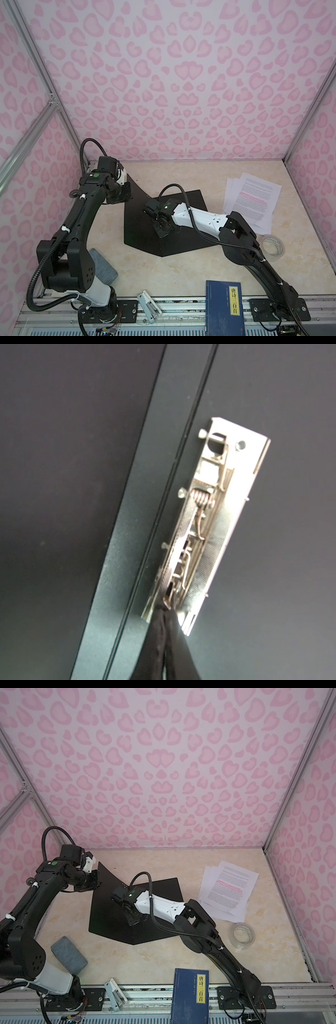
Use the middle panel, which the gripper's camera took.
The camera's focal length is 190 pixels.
[request] What do the fingertips have to move, sideways, up/down and forward/back, to reach the metal spine clip seen at (213, 518)? Answer in cm.
[reply] Right by 2.4 centimeters, up by 4.6 centimeters, forward by 1.5 centimeters
